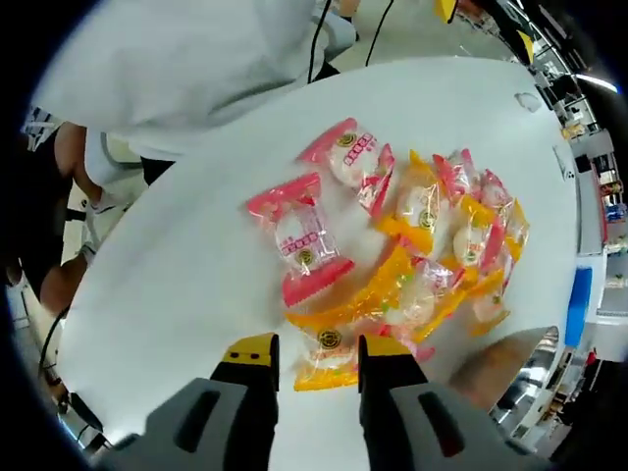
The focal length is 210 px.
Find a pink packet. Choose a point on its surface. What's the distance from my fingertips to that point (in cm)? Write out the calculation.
Where the fingertips would meet: at (341, 320), depth: about 12.8 cm
Pink packet: at (288, 211), depth: about 11.9 cm
Ahead = object depth - fingertip depth = 11.9 - 12.8 = -0.9 cm
Right of the fingertips: about -3.2 cm
Down from the fingertips: about -7.0 cm
Total distance = sqrt(ahead^2 + right^2 + down^2) = sqrt((-0.9)^2 + (-3.2)^2 + (-7.0)^2) = 7.7 cm
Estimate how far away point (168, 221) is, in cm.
11.9
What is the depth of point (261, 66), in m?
0.191
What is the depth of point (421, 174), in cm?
13.5
